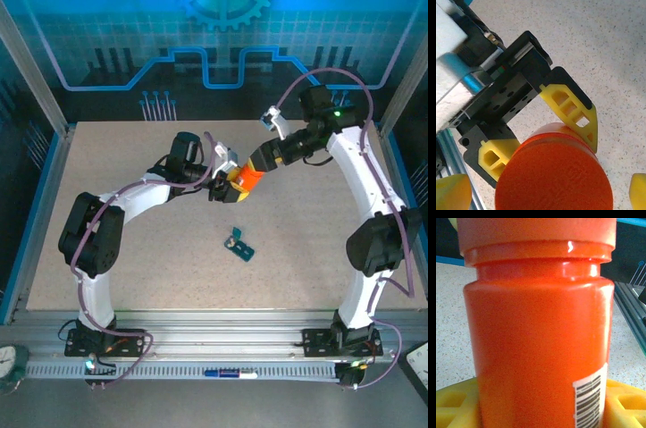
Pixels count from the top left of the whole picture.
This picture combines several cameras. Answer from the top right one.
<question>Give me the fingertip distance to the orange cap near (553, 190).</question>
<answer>0.8 centimeters</answer>
